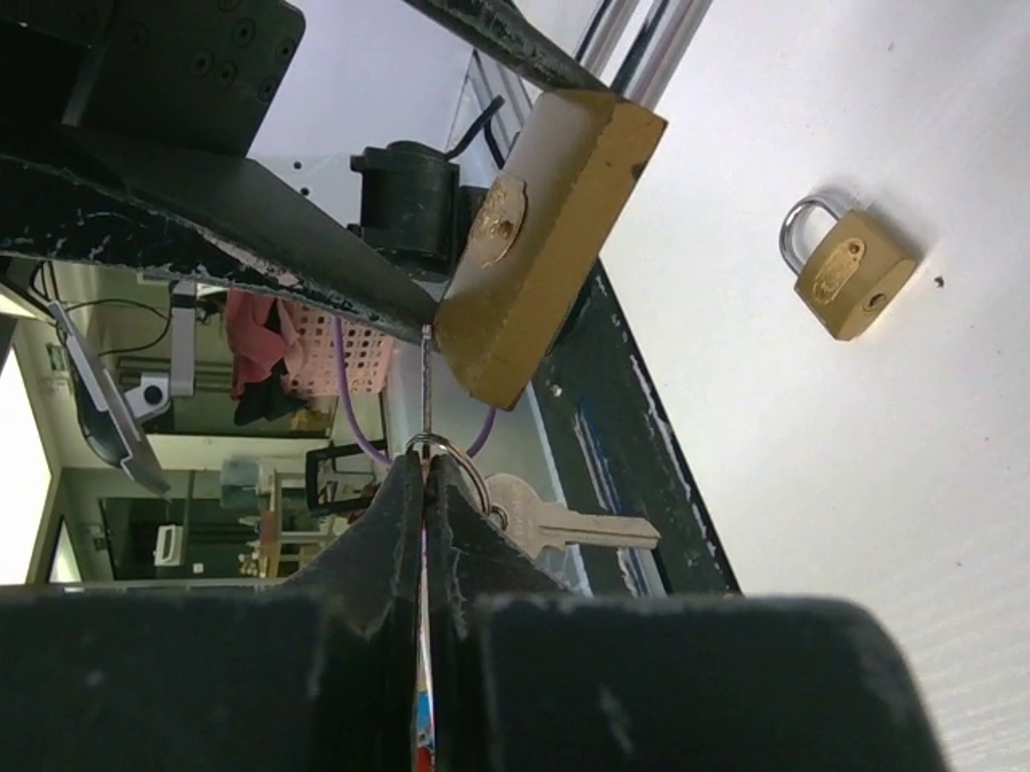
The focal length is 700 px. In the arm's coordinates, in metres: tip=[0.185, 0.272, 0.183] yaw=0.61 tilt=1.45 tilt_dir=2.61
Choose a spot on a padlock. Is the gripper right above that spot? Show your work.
Padlock: pixel (855, 272)
Going straight down, the gripper lands at: (1018, 487)
Offset right in the picture ≈ -0.032 m
Offset up in the picture ≈ 0.078 m
Picture right, in the arm's axes = (cos(yaw), sin(yaw)) = (cos(0.61), sin(0.61)) = (0.820, 0.573)
Picture up, in the arm's axes = (-sin(yaw), cos(yaw)) = (-0.573, 0.820)
Move = offset right × picture right + offset up × picture up = -0.032 × (0.820, 0.573) + 0.078 × (-0.573, 0.820) = (-0.071, 0.046) m
New position = tip + move = (0.185, 0.272) + (-0.071, 0.046) = (0.114, 0.318) m
Length of the move = √((-0.071)² + 0.046²) = 0.085 m
Lined up (within 0.02 m)? 0.085 ≥ 0.02, so no
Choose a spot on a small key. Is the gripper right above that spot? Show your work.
Small key: pixel (543, 523)
Going straight down, the gripper lands at: (1018, 487)
Offset right in the picture ≈ 0.012 m (as if seen from straight overhead; perspective puts the point's pixel left of the landing spot)
Offset up in the picture ≈ -0.012 m
Picture right, in the arm's axes = (cos(yaw), sin(yaw)) = (cos(0.61), sin(0.61)) = (0.820, 0.573)
Picture up, in the arm's axes = (-sin(yaw), cos(yaw)) = (-0.573, 0.820)
Move = offset right × picture right + offset up × picture up = 0.012 × (0.820, 0.573) + (-0.012) × (-0.573, 0.820) = (0.017, -0.003) m
New position = tip + move = (0.185, 0.272) + (0.017, -0.003) = (0.202, 0.269) m
Length of the move = √(0.017² + (-0.003)²) = 0.017 m
Lined up (within 0.02 m)? 0.017 < 0.02, so yes
